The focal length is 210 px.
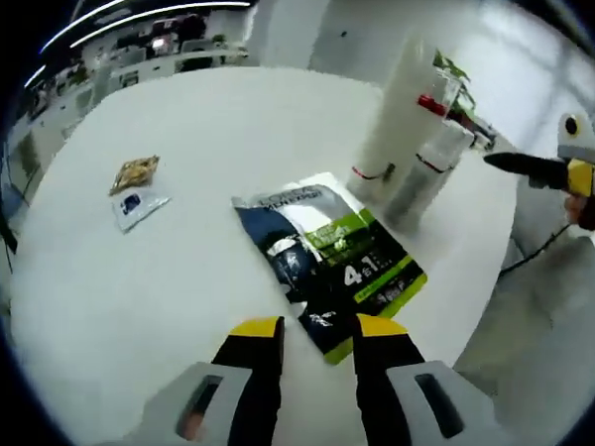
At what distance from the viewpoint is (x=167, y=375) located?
3.46 inches

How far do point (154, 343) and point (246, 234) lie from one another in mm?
115

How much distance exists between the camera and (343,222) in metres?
0.192

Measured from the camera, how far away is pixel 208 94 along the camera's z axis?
1.346 feet

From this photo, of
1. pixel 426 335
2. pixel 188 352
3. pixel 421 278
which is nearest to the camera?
pixel 188 352

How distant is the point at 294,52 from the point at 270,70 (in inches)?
78.95

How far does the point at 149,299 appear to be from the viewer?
0.118 metres

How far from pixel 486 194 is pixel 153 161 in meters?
0.649

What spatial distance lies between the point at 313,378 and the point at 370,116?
55.3 cm

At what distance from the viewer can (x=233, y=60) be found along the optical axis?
7.621ft

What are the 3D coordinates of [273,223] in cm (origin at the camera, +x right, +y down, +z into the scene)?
(-2.1, 0.0, 17.8)

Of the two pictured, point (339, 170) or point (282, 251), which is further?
point (339, 170)

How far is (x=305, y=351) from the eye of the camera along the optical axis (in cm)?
11.7

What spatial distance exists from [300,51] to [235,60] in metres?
0.984

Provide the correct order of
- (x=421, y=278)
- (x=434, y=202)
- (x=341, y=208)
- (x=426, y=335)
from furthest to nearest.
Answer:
(x=434, y=202)
(x=341, y=208)
(x=421, y=278)
(x=426, y=335)

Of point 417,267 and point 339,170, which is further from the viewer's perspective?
point 339,170

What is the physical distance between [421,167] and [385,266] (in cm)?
9.1

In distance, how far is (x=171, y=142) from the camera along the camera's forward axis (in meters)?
0.251

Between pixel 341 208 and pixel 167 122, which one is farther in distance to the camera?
pixel 167 122

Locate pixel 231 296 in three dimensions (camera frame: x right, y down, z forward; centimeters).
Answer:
(-4.6, 5.1, 13.5)

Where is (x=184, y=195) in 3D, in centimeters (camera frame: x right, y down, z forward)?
(-11.3, -2.8, 18.8)

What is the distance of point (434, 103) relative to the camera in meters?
0.147

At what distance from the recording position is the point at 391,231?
20.1 centimetres
